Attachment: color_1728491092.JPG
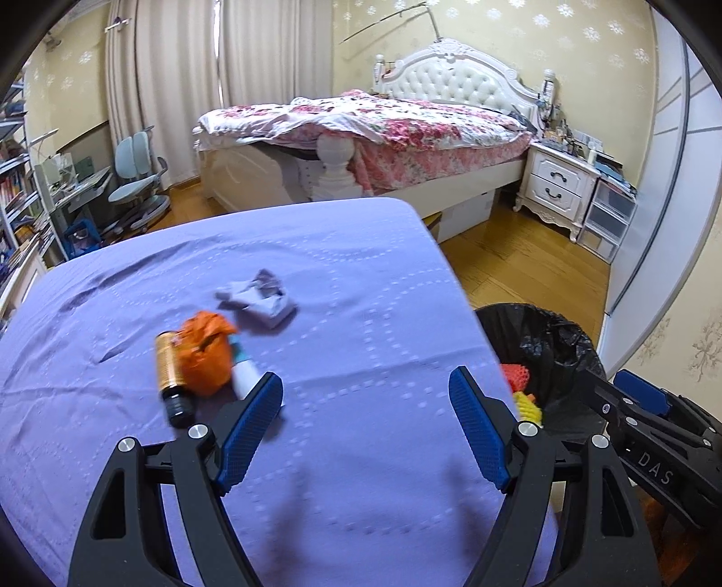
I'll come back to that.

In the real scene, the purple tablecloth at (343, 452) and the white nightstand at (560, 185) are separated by 2.00 metres, point to point.
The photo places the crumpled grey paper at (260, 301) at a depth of 0.19 metres.
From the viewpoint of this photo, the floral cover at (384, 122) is 0.69 metres away.
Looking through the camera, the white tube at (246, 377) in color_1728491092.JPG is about 0.15 metres away.
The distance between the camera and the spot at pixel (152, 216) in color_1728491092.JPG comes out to 1.63 metres.
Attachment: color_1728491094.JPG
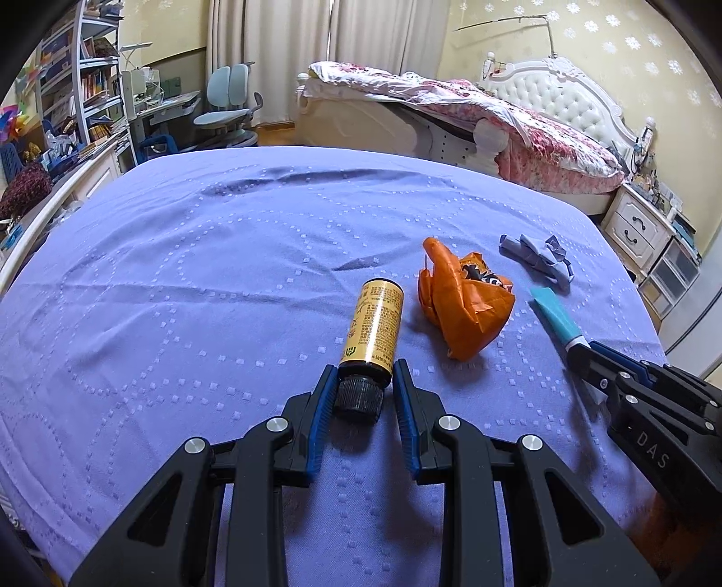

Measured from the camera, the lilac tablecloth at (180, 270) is 0.16 metres away.
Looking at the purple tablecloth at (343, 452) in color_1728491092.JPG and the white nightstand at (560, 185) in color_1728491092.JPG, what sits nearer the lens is the purple tablecloth.
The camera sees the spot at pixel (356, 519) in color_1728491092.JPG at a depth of 0.11 metres.
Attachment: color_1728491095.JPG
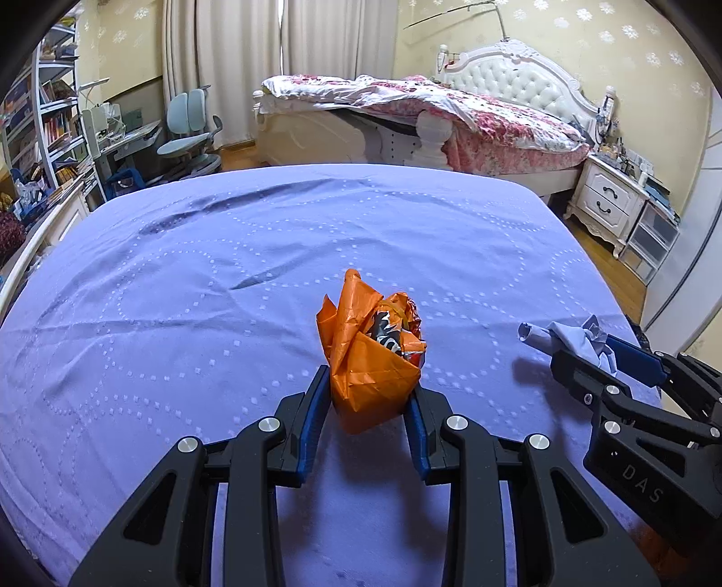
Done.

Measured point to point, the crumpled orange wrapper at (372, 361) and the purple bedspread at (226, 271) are 0.15 metres apart.
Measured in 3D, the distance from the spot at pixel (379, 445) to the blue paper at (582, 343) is 0.12 metres.
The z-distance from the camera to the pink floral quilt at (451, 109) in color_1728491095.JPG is 0.51 metres.
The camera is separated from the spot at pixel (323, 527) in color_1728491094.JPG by 0.08 metres.
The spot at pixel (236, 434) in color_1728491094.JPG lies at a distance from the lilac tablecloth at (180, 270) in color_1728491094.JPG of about 0.12 metres.
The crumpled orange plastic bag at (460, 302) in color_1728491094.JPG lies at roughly 0.12 metres from the camera.
